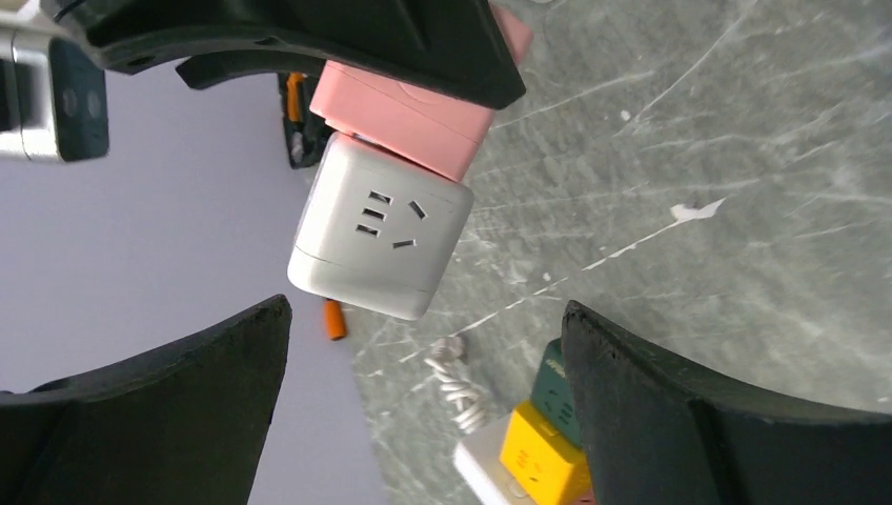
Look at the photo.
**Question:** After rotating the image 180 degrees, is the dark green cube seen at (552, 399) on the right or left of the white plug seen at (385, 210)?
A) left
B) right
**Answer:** A)

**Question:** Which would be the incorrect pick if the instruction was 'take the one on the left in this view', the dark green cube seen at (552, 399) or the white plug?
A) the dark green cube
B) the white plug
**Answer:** A)

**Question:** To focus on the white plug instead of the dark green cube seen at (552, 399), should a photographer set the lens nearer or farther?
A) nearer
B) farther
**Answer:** A)

